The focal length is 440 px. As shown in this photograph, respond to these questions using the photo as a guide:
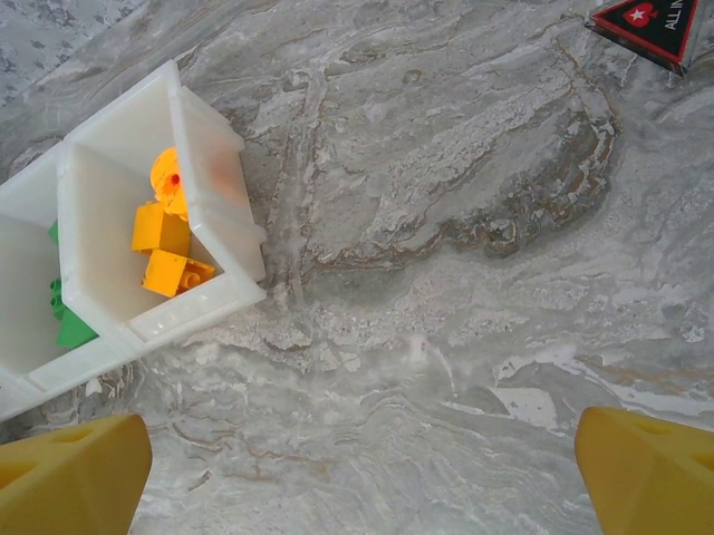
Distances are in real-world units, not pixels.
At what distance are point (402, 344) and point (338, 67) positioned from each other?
226 millimetres

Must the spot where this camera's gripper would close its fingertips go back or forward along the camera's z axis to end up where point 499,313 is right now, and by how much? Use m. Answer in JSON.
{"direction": "forward", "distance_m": 0.161}

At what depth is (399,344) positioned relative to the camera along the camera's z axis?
27.6cm

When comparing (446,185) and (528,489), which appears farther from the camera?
(446,185)

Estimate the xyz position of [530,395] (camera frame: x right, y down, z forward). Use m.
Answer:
(0.094, 0.070, 0.238)

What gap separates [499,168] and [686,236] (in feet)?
0.349

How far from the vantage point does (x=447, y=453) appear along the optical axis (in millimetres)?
249

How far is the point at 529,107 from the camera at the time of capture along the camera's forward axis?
27.4 centimetres

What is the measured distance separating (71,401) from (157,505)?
0.140m

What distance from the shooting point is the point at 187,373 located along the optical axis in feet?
1.126

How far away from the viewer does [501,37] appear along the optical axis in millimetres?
293

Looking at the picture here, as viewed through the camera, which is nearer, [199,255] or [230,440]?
[230,440]

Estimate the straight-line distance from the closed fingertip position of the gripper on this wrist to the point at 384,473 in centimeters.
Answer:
19.1

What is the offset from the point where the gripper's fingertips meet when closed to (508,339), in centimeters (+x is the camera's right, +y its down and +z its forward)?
(8.5, 0.6, 15.6)

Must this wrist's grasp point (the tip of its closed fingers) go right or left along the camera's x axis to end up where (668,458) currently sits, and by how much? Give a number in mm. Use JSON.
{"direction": "right", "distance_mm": 47}

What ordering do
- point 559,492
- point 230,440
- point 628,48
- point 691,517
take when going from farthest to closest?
point 230,440 → point 628,48 → point 559,492 → point 691,517

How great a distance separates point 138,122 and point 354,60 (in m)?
0.176

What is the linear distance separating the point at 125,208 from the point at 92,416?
18.5cm

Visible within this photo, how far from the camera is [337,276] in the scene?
306mm

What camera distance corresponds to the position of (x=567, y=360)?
23.4 centimetres

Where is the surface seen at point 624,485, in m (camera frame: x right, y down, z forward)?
(0.048, 0.040, 0.078)

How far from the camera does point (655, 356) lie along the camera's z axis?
218mm

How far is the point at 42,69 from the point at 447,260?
1.954ft

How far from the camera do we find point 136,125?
342 millimetres

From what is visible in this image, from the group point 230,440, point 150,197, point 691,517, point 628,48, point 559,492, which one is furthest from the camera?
point 150,197

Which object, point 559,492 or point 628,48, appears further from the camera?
point 628,48

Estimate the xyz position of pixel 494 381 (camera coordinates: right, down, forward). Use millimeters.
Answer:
(77, 65, 247)
